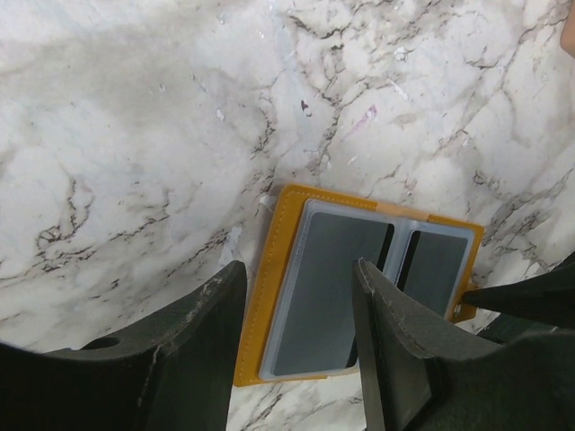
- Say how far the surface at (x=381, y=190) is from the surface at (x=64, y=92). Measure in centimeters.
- 14.7 centimeters
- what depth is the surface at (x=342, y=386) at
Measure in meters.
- It's about 0.233 meters away.
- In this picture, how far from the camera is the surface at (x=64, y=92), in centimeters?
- Roughly 13.7 centimeters.
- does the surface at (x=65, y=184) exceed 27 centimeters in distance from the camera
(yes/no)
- no
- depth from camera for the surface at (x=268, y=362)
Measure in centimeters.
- It's 18.4 centimeters away.
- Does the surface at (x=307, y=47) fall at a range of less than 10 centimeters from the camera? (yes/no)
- no
